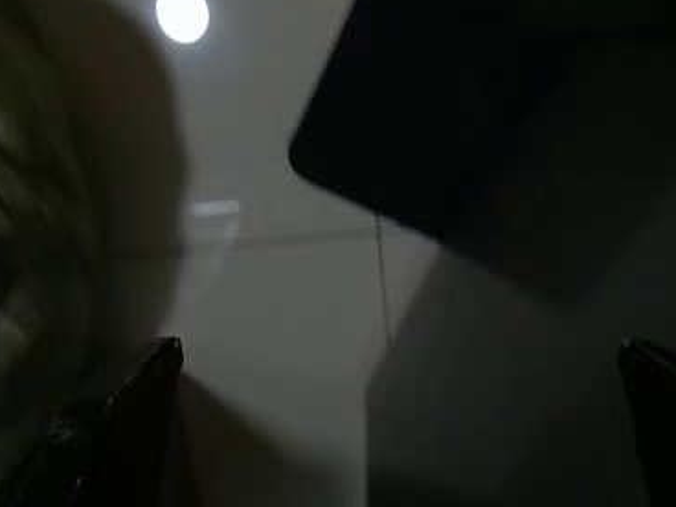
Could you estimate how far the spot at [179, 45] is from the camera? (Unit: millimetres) The spot at [179, 45] lies at roughly 923 millimetres from the camera.
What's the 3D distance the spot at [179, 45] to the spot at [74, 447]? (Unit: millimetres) The distance separating the spot at [179, 45] and the spot at [74, 447] is roughly 906 millimetres.
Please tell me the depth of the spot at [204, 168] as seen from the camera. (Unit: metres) Looking through the camera, the spot at [204, 168] is about 0.976 metres away.
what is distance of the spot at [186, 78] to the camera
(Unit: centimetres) The spot at [186, 78] is at a depth of 93.7 centimetres.
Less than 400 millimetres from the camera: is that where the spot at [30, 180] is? no
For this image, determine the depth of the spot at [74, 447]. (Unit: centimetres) In camera coordinates, the spot at [74, 447] has a depth of 7.9 centimetres.
